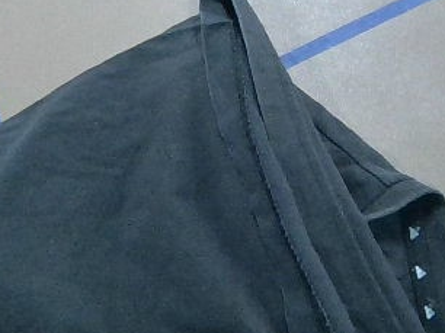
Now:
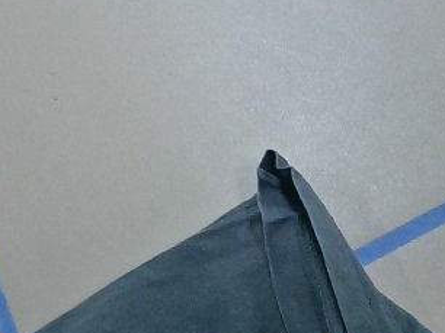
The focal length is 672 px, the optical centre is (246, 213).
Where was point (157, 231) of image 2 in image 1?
[118, 41]
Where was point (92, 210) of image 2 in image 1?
[65, 24]
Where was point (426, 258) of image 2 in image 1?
[340, 60]
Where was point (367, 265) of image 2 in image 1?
[289, 66]
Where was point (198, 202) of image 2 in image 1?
[154, 17]
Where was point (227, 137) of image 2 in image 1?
out of view
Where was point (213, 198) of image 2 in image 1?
[167, 14]
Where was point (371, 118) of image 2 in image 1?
out of view
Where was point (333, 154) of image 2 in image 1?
out of view
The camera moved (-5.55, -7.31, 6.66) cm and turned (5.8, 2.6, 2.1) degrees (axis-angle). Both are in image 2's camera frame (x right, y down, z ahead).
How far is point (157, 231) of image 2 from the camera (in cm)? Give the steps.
In image 1: (118, 41)
Lens distortion: small
Without the rotation = (118, 41) rotated by (-5.8, -2.6, -2.1) degrees = (84, 116)
Disparity in y = 116 − 231 = -115 px
Pixels from centre = 116 − 213 = -97 px
Depth = (focal length × move down − pixels from centre × move ahead) / disparity = (672 × (-7.31) − (-97) × 6.66) / (-115) = (-4912.32 − (-646.02)) / (-115) = -4266.3 / (-115) = 37.1 cm
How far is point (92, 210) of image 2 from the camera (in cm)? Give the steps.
In image 1: (65, 24)
Lens distortion: small
Without the rotation = (65, 24) rotated by (-5.8, -2.6, -2.1) degrees = (31, 101)
Disparity in y = 101 − 210 = -109 px
Pixels from centre = 101 − 213 = -112 px
Depth = (focal length × move down − pixels from centre × move ahead) / disparity = (672 × (-7.31) − (-112) × 6.66) / (-109) = (-4912.32 − (-745.92)) / (-109) = -4166.4 / (-109) = 38.2 cm
